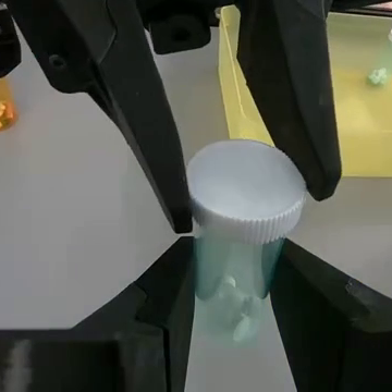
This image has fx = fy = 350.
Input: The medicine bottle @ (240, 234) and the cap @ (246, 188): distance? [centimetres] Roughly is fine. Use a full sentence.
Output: The 3D distance between the medicine bottle @ (240, 234) and the cap @ (246, 188) comes to 1 cm.
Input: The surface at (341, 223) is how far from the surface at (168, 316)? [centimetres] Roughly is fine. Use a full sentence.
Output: The segment joining the surface at (168, 316) and the surface at (341, 223) has a length of 27 cm.
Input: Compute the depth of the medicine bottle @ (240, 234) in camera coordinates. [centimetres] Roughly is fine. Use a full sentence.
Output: The medicine bottle @ (240, 234) has a depth from the camera of 7 cm.
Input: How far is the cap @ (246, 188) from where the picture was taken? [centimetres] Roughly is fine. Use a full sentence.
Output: The scene depth at the cap @ (246, 188) is 7 cm.
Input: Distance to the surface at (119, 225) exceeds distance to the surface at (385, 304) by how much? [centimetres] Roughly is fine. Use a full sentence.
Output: Measured from the camera, the surface at (119, 225) sits behind the surface at (385, 304) by 21 cm.
